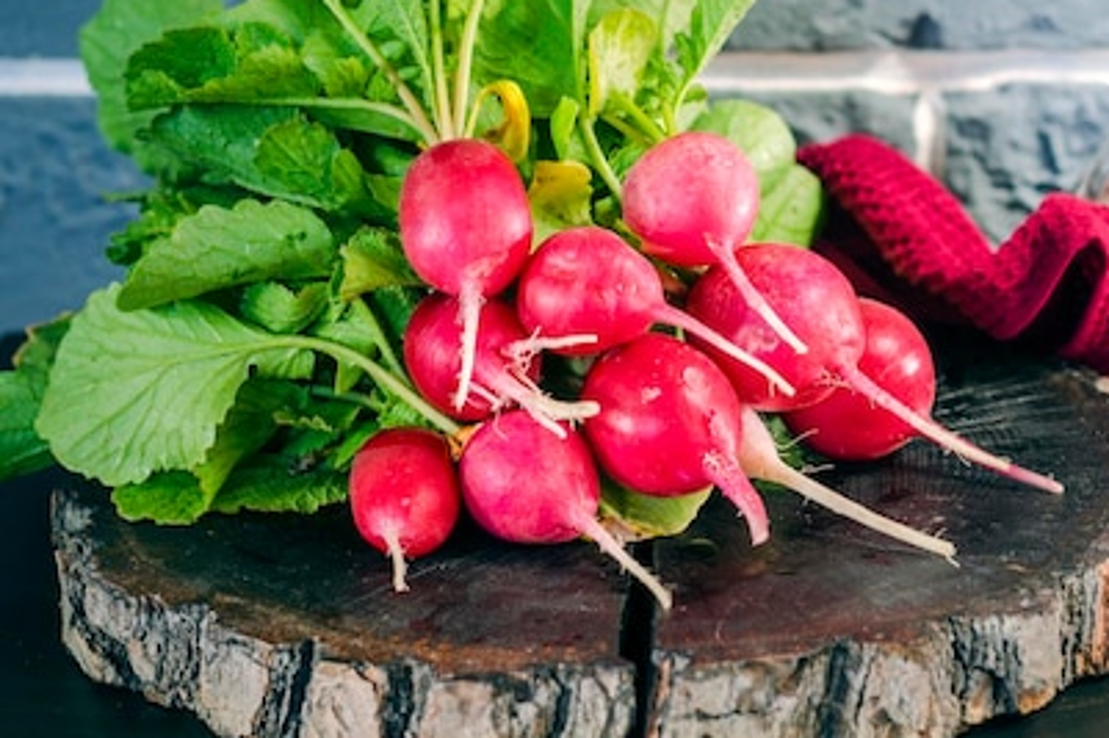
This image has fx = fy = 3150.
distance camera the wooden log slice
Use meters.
0.636m
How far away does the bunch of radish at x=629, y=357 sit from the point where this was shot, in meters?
0.680m
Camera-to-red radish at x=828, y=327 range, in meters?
0.694m
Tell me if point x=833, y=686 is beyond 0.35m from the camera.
yes
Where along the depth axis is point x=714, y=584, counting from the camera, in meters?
0.663m
